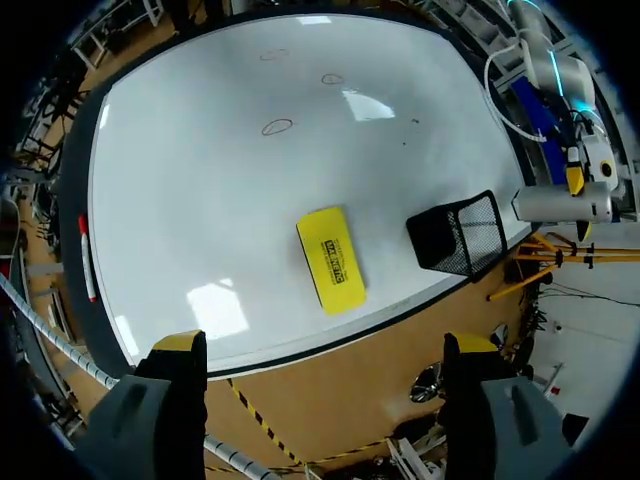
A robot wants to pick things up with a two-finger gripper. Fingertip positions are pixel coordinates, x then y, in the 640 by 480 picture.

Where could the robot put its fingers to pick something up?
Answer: [[300, 270], [358, 251]]

